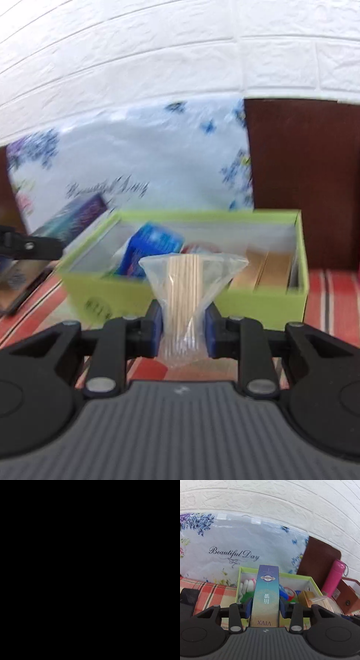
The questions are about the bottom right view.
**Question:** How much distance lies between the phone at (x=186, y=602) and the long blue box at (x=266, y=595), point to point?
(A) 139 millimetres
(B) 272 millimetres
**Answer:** (B) 272 millimetres

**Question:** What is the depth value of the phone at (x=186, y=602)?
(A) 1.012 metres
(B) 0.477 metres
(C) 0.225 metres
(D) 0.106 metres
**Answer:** (C) 0.225 metres

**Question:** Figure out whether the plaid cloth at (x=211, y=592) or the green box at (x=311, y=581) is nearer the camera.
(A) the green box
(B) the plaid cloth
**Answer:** (B) the plaid cloth

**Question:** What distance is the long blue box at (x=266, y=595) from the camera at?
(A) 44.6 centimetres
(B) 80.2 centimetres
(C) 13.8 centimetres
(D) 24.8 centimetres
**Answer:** (C) 13.8 centimetres

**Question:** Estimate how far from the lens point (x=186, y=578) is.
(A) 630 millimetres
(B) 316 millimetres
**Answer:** (B) 316 millimetres

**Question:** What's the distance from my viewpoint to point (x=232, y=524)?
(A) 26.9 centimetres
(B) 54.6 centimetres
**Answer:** (A) 26.9 centimetres

